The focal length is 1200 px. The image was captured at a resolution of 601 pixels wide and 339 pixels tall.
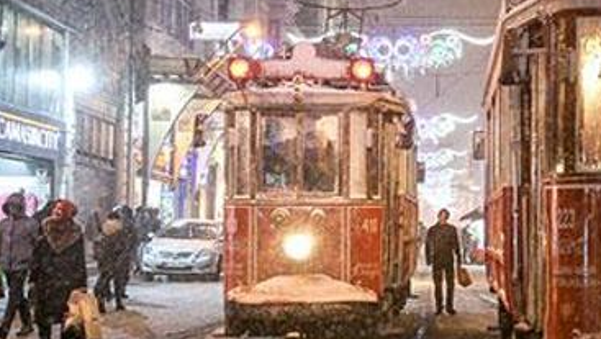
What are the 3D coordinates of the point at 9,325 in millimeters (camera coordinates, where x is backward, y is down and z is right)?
(-15735, 1958, -3654)

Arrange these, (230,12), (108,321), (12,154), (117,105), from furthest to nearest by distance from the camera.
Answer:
(230,12) > (117,105) > (12,154) > (108,321)

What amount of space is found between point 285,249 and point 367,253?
94cm

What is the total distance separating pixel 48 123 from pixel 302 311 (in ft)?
67.2

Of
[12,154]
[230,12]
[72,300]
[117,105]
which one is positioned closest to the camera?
[72,300]

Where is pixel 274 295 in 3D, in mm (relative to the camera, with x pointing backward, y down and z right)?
(-13237, 1369, -278)

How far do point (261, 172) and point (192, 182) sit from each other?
3512 cm

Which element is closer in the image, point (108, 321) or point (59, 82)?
point (108, 321)

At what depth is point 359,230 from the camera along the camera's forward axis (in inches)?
546

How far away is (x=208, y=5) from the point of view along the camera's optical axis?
56.8 m

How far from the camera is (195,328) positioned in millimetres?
17823

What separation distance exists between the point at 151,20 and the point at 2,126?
16905 millimetres

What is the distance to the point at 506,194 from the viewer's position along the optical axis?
11.6 m

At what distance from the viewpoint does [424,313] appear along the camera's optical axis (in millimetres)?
20561

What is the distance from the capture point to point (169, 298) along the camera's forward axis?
24.2 metres

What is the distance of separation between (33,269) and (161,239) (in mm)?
16532

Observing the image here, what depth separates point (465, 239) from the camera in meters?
42.4

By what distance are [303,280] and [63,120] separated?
2143 cm

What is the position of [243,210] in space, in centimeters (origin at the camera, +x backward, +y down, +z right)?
(-1387, 46, -64)

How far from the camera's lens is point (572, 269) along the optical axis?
8416 millimetres

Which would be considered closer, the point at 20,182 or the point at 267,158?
the point at 267,158

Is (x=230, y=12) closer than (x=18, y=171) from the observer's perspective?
No

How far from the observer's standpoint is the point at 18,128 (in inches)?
1190
